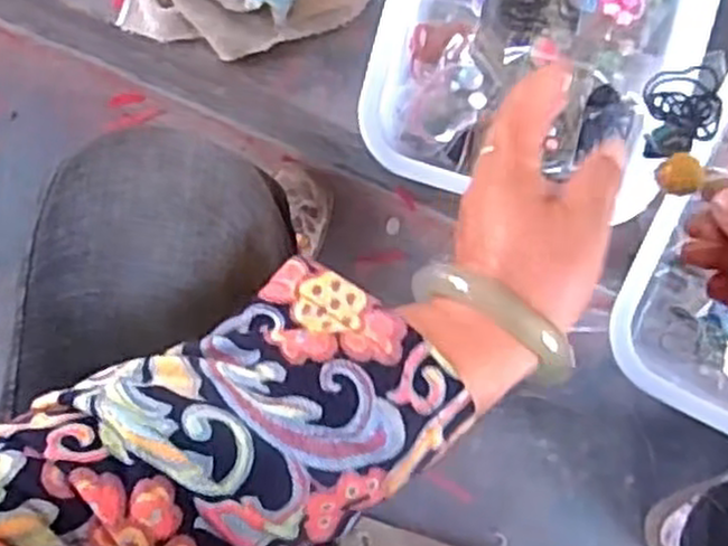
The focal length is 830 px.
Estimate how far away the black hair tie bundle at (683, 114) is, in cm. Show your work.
Edges: (717, 61), (645, 157)
Actual span ≈ 6.1 cm
Apparent span = √((717 - 645)² + (157 - 61)²) = 120 px
Distance = focal length · actual span / apparent span = 830 · 6.1 / 120 = 42.2 cm
